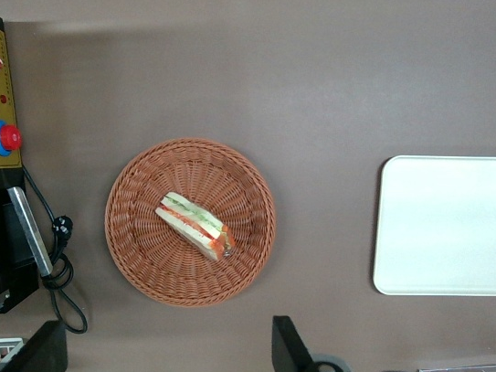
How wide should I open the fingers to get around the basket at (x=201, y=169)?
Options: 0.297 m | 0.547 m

0.297 m

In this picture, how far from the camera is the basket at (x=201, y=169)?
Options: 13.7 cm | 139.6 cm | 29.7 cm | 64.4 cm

64.4 cm

